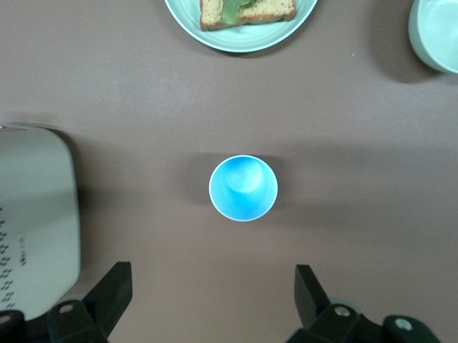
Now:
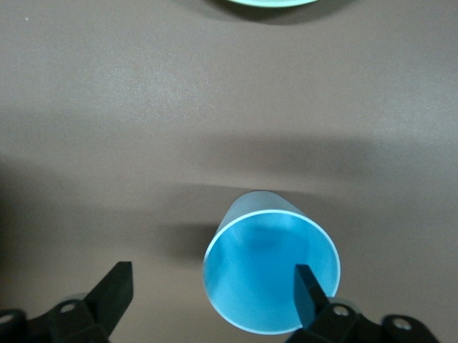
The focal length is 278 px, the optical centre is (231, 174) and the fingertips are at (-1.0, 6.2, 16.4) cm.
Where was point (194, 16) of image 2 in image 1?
[201, 55]
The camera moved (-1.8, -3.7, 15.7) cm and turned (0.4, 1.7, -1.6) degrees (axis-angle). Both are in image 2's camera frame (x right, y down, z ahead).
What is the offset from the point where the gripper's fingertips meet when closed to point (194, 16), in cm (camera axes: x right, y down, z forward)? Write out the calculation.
In image 1: (201, 55)
Lens distortion: small
Corrected for the turn = (201, 55) rotated by (-0.4, -1.7, 1.6) degrees = (196, 56)
Disparity in y = 56 - 16 = 40 px
Pixels from centre = 56 - 174 = -118 px
Depth = (focal length * move down - pixels from centre * move ahead) / disparity = (278 * (-3.7) - (-118) * 15.7) / 40 = (-1028.6 - (-1852.6)) / 40 = 824 / 40 = 20.6 cm
Right of the camera: about -2.8 cm
Down from the camera: about -11.9 cm
From the fingertips = (right, down, depth) - fingertips = (-2.8, -11.9, 20.6) - (-1.0, 6.2, 16.4) = (-1.8, -18.1, 4.2) cm
Is that point where the fingertips would close? no
